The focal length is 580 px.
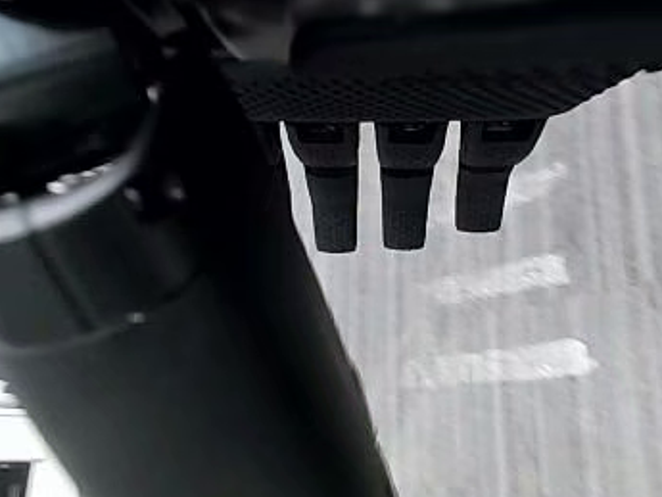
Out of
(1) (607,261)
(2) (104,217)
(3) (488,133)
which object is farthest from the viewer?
(1) (607,261)

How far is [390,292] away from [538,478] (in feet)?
1.124

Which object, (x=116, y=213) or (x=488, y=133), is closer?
(x=116, y=213)

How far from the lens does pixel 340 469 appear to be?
6.6 centimetres

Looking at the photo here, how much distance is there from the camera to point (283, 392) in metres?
0.060

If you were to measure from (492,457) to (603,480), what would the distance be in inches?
5.41

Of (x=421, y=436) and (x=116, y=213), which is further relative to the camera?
(x=421, y=436)

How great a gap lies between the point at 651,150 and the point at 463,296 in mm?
293

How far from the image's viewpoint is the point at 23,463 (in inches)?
54.87

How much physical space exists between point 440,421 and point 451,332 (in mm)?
121

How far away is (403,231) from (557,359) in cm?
57.4

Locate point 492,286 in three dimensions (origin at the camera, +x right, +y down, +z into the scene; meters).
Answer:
(0.214, 0.051, 0.755)

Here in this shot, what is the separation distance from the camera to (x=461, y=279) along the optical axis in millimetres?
793

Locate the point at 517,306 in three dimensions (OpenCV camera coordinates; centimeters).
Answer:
(23.8, 7.3, 72.2)

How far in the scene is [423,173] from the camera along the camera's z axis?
13.8 cm

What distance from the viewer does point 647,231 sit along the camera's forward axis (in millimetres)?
629

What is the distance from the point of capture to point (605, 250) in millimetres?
658

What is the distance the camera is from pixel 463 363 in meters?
0.758

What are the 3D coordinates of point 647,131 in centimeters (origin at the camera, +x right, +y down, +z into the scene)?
(37.0, -13.7, 65.7)

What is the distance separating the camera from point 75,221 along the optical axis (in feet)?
0.160

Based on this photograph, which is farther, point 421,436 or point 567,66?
point 421,436

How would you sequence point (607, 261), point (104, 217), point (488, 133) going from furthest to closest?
point (607, 261) → point (488, 133) → point (104, 217)

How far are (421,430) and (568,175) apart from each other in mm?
392
